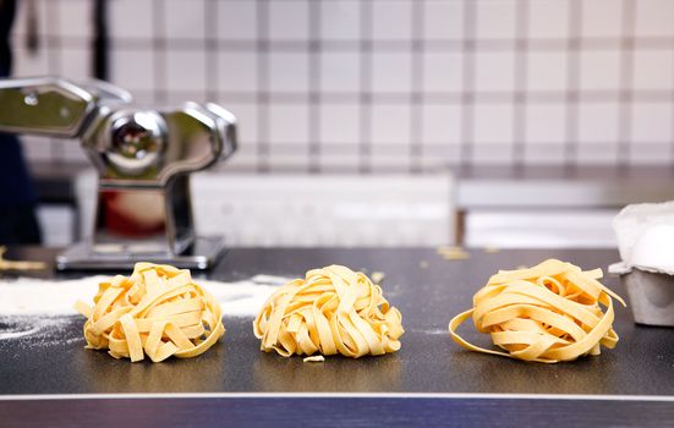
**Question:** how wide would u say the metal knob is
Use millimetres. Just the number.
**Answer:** 48

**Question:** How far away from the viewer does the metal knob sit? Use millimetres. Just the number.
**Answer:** 1100

